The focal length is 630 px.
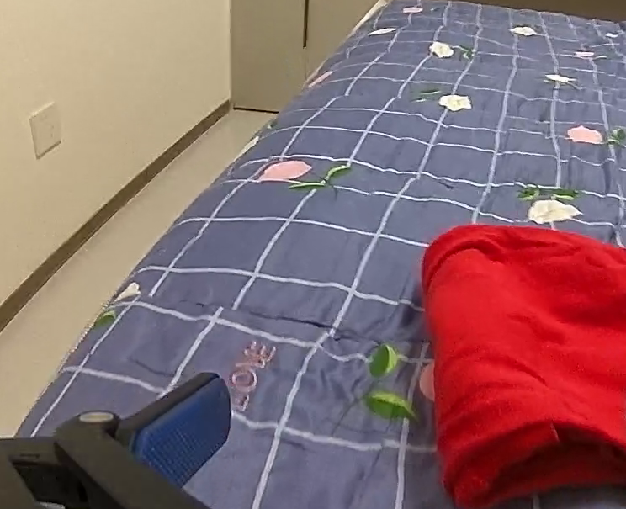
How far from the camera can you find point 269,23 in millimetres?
1968

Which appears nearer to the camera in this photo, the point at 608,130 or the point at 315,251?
the point at 315,251

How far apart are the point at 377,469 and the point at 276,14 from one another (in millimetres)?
1882

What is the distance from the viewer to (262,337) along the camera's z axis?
381 millimetres

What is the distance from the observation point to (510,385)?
25.5 centimetres

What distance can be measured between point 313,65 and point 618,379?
1.856 meters

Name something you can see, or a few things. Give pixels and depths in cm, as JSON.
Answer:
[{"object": "quilt", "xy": [509, 118], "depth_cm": 70.4}, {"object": "socket", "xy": [44, 130], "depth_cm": 125.8}, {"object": "red pants", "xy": [602, 345], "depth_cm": 31.7}]

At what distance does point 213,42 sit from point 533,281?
1.775 metres

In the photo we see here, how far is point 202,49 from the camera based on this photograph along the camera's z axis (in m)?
1.862

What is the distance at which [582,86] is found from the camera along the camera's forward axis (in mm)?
824

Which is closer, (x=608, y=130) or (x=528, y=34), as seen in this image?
(x=608, y=130)

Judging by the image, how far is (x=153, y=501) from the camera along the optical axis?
76 mm

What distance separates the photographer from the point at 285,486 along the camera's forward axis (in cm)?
28.8

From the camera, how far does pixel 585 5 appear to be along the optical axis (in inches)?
69.33

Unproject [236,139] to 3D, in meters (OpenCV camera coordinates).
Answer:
(-0.255, -0.368, 1.991)

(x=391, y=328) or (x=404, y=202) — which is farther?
(x=404, y=202)

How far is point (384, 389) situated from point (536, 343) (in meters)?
0.091

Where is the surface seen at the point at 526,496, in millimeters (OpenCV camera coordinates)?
(95, 114, 263)
